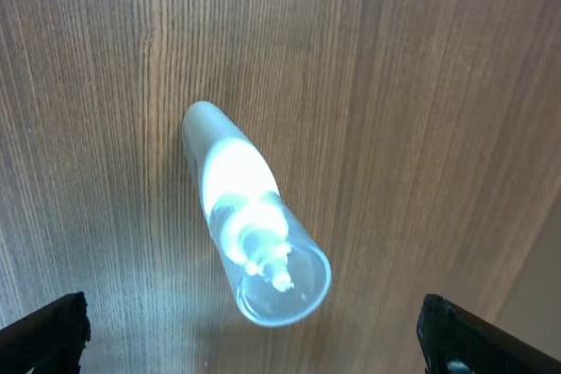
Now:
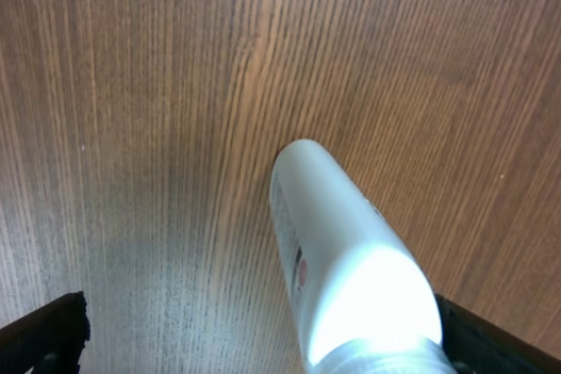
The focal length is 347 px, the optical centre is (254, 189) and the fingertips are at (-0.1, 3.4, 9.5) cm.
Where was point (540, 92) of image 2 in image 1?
[355, 50]
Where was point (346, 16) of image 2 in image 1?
[214, 13]
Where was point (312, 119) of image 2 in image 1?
[205, 87]
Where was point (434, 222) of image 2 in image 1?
[308, 152]
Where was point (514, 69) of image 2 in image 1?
[335, 37]
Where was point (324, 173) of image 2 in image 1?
[206, 114]
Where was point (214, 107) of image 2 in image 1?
[130, 85]
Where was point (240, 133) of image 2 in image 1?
[153, 103]
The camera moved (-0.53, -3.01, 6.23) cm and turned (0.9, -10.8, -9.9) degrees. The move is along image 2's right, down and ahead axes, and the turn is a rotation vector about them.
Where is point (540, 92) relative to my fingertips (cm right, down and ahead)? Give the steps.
Match in image 1: (355, 50)
Lens distortion: small
With the camera's turn undone = (355, 50) rotated by (-0.9, 10.8, 9.9) degrees = (454, 72)
Shift in x = 454 - 540 = -86 px
Pixels from centre = 454 - 254 = 200 px
Depth = (focal length * move right - pixels from centre * move ahead) / shift = (347 * (-0.53) - 200 * 6.23) / (-86) = (-183.91 - 1246) / (-86) = -1429.91 / (-86) = 16.6 cm
Right of the camera ~ 13.9 cm
Down from the camera ~ -4.7 cm
Offset = (right, down, depth) - fingertips = (13.9, -4.7, 16.6) - (-0.1, 3.4, 9.5) = (14.0, -8.1, 7.1) cm
Between the fingers? no
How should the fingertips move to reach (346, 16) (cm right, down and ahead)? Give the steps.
Match in image 1: (214, 13)
Lens distortion: small
With the camera's turn undone = (214, 13) rotated by (-0.9, 10.8, 9.9) degrees = (310, 20)
Shift in x = 310 - 346 = -36 px
Pixels from centre = 310 - 254 = 56 px
Depth = (focal length * move right - pixels from centre * move ahead) / shift = (347 * (-0.53) - 56 * 6.23) / (-36) = (-183.91 - 348.88) / (-36) = -532.79 / (-36) = 14.8 cm
Right of the camera = (x - centre x) * depth / focal length = (346 - 254) * 14.8 / 347 = 3.9 cm
Down from the camera = (y - centre y) * depth / focal length = (16 - 189) * 14.8 / 347 = -7.4 cm
Offset = (right, down, depth) - fingertips = (3.9, -7.4, 14.8) - (-0.1, 3.4, 9.5) = (4.0, -10.8, 5.3) cm
Between the fingers? no
